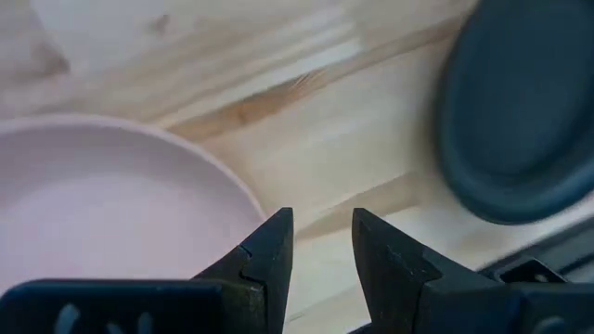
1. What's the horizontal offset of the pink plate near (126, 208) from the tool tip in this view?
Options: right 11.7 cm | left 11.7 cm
left 11.7 cm
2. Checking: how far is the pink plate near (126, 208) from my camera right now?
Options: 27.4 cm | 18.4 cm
18.4 cm
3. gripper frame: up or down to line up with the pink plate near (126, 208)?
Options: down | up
down
